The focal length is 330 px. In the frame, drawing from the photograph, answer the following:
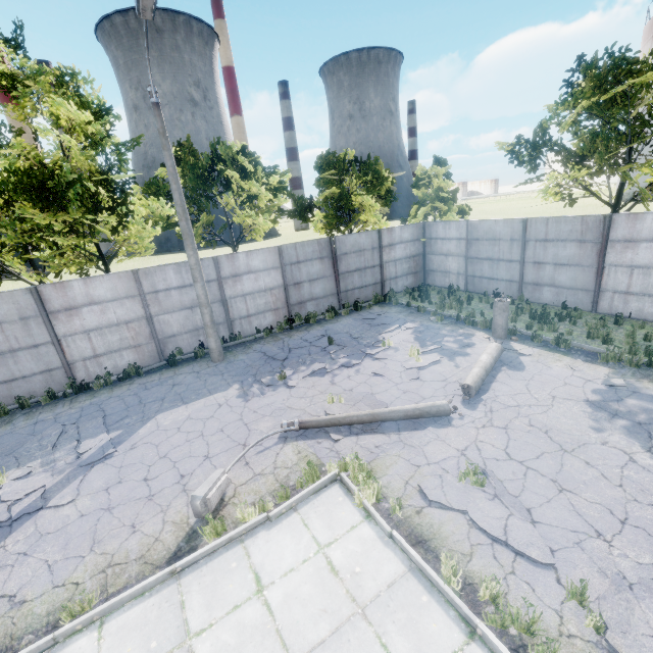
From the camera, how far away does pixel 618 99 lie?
11.2m

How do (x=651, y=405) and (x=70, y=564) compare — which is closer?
(x=70, y=564)

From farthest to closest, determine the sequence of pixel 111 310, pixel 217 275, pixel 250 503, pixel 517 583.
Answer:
pixel 217 275 → pixel 111 310 → pixel 250 503 → pixel 517 583

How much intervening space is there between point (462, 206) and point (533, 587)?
19320 mm

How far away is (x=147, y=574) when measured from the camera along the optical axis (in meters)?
5.06

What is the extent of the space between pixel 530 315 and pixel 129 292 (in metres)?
15.4

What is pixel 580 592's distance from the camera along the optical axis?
13.3 feet

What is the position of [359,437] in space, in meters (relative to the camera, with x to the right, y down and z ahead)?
(0.77, 2.55, 7.54)

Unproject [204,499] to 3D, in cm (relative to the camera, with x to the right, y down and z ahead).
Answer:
(-212, 300, 566)

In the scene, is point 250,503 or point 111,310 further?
point 111,310

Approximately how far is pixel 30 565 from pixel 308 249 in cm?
1341

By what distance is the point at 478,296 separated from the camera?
16734 millimetres

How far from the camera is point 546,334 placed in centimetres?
1162

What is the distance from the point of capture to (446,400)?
335 inches

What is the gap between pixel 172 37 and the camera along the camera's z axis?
2516 inches

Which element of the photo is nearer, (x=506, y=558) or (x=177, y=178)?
(x=506, y=558)

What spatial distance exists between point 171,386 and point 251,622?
8.17 metres

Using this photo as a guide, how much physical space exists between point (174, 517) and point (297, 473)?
2.35 metres

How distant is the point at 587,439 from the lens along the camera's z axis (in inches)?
264

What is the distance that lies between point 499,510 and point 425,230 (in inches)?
642

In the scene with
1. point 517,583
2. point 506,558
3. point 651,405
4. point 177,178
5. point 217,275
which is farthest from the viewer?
point 217,275

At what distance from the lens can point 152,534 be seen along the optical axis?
18.8ft

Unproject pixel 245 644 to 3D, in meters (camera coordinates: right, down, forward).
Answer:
(-1.02, 3.99, 4.09)
